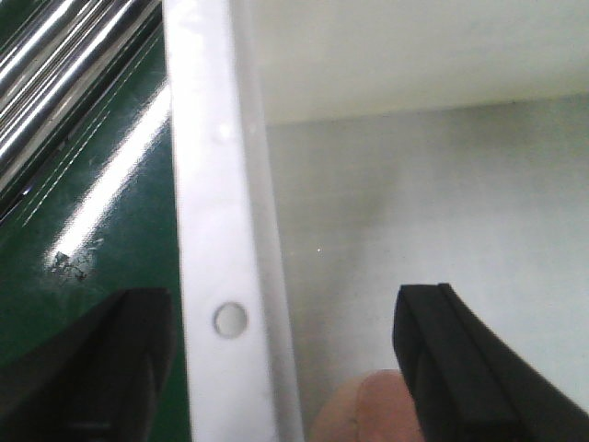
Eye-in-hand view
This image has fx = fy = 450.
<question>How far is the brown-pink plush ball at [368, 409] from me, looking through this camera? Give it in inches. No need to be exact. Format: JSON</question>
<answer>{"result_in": 9}</answer>
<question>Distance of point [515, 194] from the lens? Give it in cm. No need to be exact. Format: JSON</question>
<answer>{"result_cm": 31}</answer>
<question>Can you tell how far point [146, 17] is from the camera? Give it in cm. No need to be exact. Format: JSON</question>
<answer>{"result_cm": 35}</answer>
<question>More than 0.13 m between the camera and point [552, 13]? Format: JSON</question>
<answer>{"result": true}</answer>
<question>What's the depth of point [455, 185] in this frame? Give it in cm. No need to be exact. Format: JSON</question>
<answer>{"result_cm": 31}</answer>
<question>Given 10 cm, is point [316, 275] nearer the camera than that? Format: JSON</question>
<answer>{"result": false}</answer>
